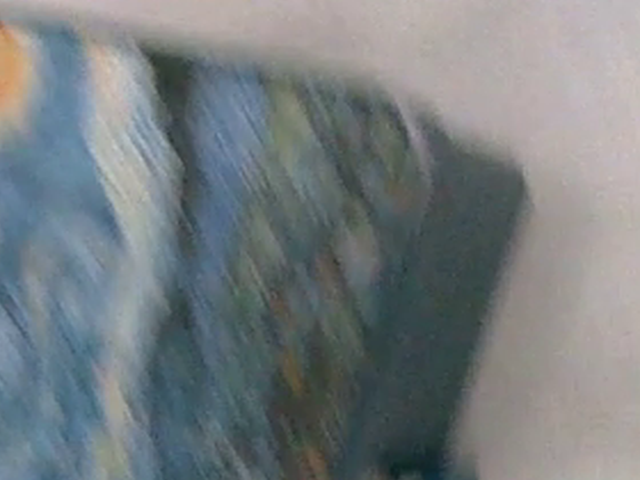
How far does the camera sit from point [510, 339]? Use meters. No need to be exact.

~0.22 meters

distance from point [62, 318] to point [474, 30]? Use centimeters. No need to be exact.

~12 centimeters

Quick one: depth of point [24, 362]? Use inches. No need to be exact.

~8 inches

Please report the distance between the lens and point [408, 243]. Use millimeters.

~156 millimeters

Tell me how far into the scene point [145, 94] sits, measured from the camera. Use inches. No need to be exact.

~7 inches

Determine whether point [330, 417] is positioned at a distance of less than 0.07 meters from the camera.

No

